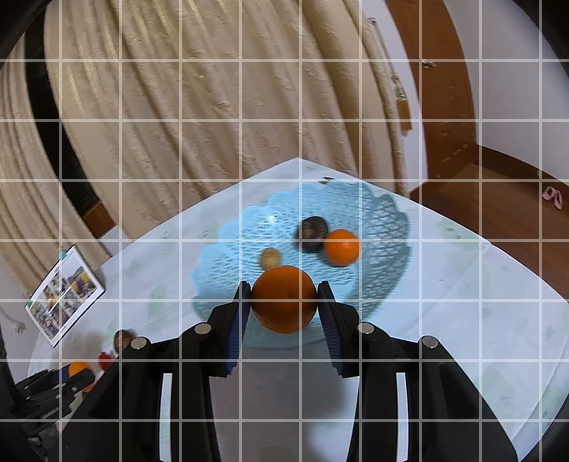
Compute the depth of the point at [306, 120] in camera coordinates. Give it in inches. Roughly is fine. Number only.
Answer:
28
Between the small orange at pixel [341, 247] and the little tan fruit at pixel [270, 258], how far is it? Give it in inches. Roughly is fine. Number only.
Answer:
3
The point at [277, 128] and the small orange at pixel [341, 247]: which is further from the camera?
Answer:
point at [277, 128]
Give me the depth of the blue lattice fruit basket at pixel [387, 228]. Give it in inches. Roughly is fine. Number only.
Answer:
8
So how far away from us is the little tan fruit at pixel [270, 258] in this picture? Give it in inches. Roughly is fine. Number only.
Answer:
10
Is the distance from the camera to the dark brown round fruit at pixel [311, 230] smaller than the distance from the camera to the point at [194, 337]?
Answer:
No.
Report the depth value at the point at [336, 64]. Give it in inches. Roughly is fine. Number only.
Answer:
25
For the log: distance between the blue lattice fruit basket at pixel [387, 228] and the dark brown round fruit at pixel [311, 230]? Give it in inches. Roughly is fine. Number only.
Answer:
3
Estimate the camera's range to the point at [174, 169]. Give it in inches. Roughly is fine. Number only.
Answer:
27
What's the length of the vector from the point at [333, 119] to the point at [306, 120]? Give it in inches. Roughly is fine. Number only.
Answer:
4
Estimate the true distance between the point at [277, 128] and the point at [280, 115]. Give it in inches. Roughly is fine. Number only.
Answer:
2
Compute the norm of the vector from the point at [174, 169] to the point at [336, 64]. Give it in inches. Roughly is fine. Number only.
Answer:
29
